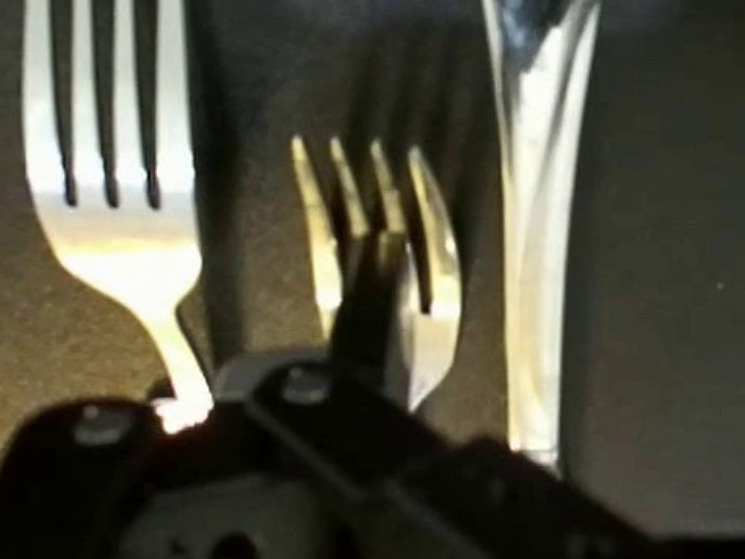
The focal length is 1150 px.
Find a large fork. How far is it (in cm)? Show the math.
Pixel: (113, 209)
Edge pixels: (26, 159), (190, 149)
Apparent span = √((190 − 26)² + (159 − 149)²) = 164 px
Actual span ≈ 2.5 cm
Depth = focal length × actual span / apparent span = 1150 × 2.5 / 164 = 17.5 cm
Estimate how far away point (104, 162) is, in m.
0.17
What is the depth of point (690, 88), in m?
0.17
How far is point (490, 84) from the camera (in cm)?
17.5
